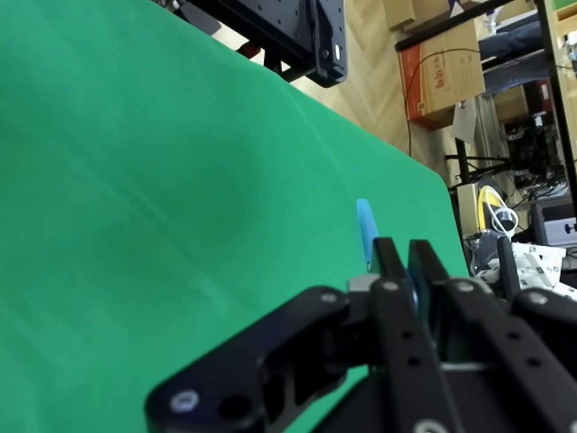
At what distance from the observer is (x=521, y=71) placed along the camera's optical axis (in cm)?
255.2

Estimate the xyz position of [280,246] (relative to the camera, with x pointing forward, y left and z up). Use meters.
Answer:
(0.432, 0.007, -0.030)

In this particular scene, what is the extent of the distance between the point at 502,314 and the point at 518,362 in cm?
2.0

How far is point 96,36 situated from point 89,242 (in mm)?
152

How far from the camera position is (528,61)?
250.3 cm

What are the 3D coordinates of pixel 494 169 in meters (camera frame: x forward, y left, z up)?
(3.025, -1.465, 0.331)

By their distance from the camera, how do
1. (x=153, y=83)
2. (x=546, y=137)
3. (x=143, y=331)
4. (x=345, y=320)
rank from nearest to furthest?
(x=345, y=320) → (x=143, y=331) → (x=153, y=83) → (x=546, y=137)

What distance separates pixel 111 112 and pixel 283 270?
20.2 cm

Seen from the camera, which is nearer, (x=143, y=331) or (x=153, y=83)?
(x=143, y=331)

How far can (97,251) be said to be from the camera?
1.000 feet

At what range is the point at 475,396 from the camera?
0.280ft

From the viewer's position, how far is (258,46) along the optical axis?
1.703 feet

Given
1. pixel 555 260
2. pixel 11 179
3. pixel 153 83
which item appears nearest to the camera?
pixel 11 179

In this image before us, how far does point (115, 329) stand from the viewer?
303 mm

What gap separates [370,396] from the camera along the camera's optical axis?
8.7cm

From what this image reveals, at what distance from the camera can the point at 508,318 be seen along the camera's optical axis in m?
0.100

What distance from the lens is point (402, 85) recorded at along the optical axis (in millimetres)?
2533

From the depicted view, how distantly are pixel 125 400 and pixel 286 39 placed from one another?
406mm

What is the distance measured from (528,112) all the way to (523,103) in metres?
0.096

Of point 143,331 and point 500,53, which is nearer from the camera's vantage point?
point 143,331

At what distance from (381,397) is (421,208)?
63.2 centimetres

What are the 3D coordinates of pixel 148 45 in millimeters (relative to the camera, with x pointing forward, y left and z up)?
(366, 112, 137)
